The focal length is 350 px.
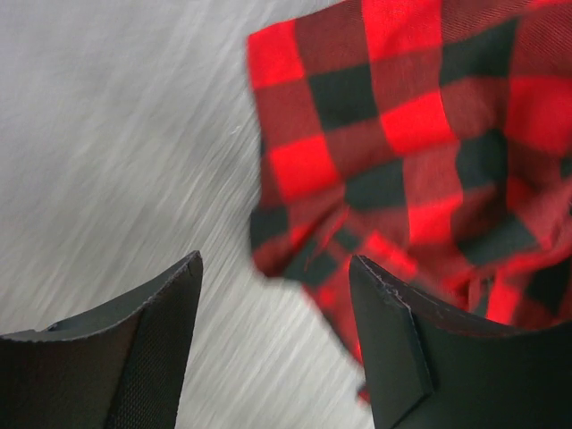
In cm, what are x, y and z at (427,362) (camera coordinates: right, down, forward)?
(2.9, 3.1, 7.3)

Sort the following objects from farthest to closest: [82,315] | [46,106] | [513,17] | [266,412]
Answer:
[266,412], [46,106], [513,17], [82,315]

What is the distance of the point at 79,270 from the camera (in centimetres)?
25.4

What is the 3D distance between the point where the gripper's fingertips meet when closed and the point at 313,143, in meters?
0.11

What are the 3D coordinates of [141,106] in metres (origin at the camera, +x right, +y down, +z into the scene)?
(-0.097, -0.073, 0.232)

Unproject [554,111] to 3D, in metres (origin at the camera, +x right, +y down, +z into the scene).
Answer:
(0.151, -0.059, 0.196)

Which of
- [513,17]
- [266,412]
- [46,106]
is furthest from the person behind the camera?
[266,412]

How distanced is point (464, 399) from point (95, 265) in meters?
0.26

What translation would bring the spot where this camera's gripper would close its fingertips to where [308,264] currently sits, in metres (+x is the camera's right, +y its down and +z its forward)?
(0.018, 0.014, 0.087)

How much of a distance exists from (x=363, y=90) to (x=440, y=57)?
0.05m

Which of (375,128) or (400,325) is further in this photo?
(375,128)

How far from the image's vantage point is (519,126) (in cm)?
21.3

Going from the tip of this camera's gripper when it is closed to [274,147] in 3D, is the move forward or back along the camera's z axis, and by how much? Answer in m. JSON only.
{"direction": "forward", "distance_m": 0.087}

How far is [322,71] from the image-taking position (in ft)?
0.73

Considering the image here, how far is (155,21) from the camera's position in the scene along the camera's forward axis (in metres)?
0.22

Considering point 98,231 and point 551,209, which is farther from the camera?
point 98,231

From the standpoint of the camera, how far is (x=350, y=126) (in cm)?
23.3

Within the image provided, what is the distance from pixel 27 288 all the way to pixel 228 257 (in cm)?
15.2

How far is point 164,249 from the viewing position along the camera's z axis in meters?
0.25

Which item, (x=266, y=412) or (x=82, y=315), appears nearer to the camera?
(x=82, y=315)

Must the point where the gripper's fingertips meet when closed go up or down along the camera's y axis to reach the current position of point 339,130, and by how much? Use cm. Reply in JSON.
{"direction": "up", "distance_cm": 7.6}

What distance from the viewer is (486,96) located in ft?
0.72

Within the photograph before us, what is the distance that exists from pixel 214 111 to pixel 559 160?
0.21 metres

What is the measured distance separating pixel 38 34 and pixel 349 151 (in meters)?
0.21

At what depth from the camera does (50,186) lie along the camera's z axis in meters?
0.24

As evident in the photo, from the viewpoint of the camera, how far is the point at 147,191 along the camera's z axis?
0.24 m

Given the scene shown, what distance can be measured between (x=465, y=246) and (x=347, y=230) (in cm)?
8.2
